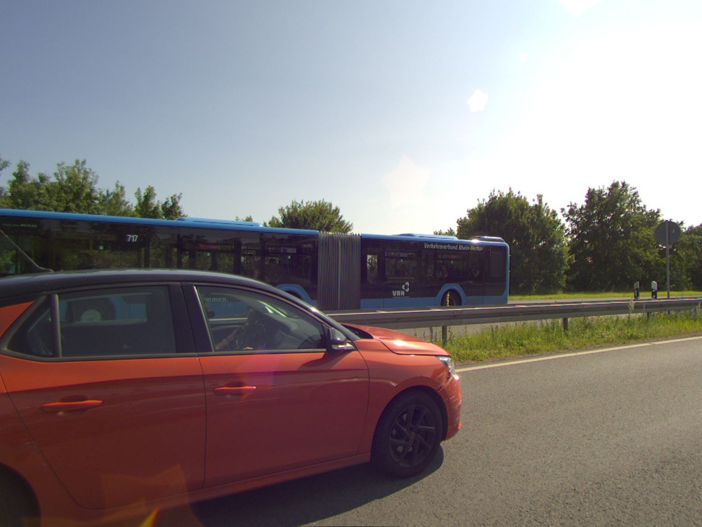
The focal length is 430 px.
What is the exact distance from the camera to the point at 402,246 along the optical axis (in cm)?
1567

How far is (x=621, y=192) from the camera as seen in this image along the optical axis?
47687mm

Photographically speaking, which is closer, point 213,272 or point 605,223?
point 213,272

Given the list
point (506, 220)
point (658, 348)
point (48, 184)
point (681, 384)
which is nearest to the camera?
point (681, 384)

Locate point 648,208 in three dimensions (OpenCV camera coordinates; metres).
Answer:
(40.57, -7.19, 58.77)

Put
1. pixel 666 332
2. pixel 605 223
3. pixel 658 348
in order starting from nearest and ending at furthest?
1. pixel 658 348
2. pixel 666 332
3. pixel 605 223

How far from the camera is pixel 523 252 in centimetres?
1874

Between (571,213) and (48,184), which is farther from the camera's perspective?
(571,213)

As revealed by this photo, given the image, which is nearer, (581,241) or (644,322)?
(644,322)

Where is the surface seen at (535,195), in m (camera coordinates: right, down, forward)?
(19.23, -6.84, 45.10)

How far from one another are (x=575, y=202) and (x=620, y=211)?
203 inches

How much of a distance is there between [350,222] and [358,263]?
29.7 metres

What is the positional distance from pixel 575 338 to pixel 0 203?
76.5 feet

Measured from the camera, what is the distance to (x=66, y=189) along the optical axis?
23.1 metres

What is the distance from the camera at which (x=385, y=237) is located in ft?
49.8

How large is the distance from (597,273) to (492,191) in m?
16.2

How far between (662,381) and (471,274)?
11476mm

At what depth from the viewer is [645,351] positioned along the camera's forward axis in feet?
27.2

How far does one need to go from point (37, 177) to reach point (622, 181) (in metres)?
55.3

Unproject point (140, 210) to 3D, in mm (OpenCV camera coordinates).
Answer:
(-12764, -3091, 26253)

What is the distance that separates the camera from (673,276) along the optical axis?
169 feet

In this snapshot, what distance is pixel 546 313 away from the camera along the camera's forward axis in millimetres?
9897

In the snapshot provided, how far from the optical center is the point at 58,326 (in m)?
3.15
